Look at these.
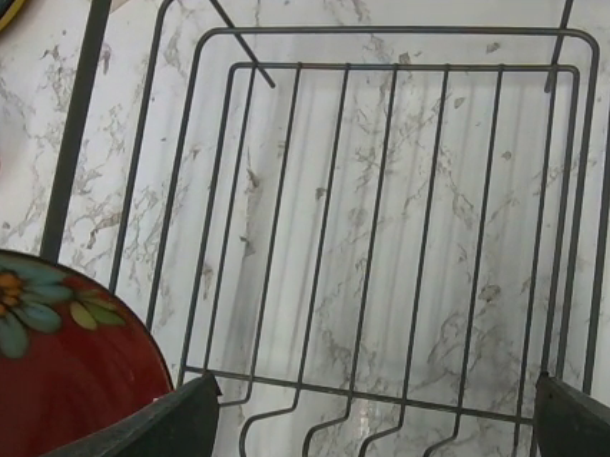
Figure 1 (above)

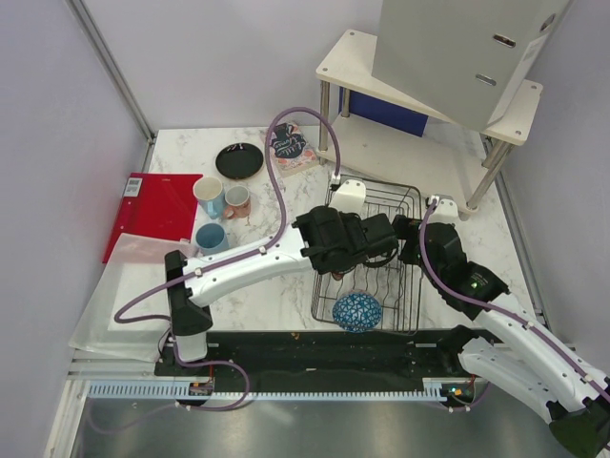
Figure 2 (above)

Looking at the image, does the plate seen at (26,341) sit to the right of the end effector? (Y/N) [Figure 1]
N.
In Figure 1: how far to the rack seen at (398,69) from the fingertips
27.4 centimetres.
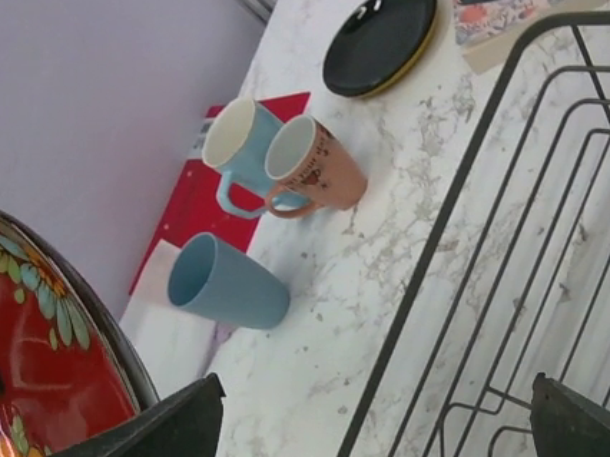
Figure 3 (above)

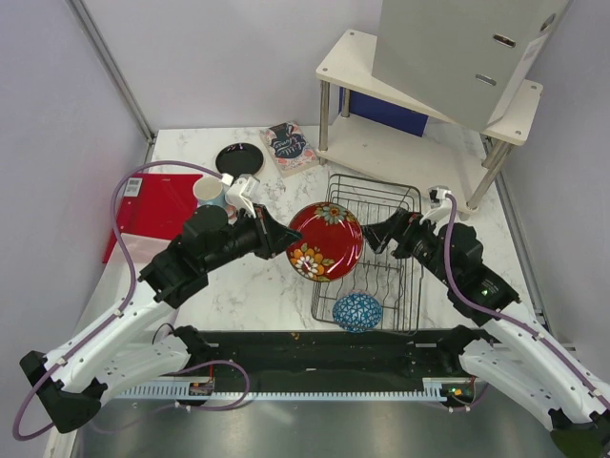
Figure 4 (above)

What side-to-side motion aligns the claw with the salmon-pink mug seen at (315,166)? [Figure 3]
Left: 5.6 centimetres.
